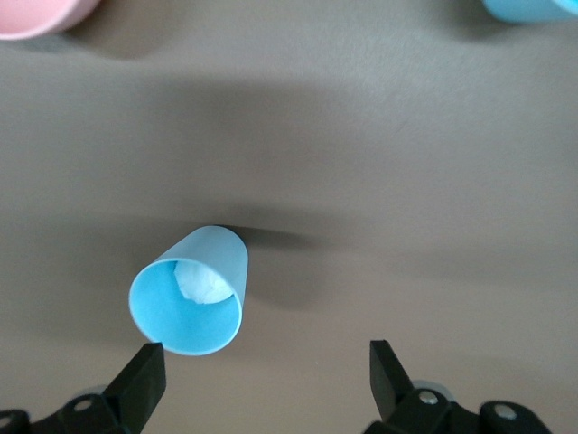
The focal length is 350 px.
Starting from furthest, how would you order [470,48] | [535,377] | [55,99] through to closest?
[535,377], [55,99], [470,48]

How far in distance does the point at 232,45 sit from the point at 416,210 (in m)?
0.187

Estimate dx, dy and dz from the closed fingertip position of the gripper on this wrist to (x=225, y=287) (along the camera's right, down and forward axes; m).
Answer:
(-0.045, -0.001, 0.134)

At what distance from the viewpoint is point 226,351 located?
0.349 meters

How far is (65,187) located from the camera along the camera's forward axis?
298 mm

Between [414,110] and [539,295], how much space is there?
0.645ft

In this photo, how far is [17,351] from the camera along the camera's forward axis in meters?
0.373

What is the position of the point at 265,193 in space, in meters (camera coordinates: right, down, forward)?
(-0.021, -0.020, 0.286)

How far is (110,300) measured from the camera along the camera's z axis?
0.338m

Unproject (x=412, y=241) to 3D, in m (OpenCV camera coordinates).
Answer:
(0.101, 0.020, 0.291)

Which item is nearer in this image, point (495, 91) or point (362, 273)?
point (495, 91)

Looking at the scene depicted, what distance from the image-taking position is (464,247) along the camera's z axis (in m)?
0.289

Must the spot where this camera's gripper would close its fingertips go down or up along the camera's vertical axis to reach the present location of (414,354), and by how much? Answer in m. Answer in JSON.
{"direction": "down", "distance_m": 0.071}

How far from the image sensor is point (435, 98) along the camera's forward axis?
249mm

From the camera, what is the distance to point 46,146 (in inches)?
11.26

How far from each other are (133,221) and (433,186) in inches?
9.98

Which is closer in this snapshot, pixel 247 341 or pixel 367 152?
pixel 367 152

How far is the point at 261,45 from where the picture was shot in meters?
0.246

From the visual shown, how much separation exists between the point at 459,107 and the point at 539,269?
0.514ft

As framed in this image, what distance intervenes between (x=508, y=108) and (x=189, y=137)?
238 mm

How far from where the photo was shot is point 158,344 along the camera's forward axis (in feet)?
0.479

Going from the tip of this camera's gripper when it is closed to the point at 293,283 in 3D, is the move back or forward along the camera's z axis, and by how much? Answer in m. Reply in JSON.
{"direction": "forward", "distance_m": 0.150}

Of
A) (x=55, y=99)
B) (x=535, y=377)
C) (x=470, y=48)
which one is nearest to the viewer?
(x=470, y=48)

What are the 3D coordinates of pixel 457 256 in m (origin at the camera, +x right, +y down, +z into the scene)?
(0.140, 0.032, 0.292)

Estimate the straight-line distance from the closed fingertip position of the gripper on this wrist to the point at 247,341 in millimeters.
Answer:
192

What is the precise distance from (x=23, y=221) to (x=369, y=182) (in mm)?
309
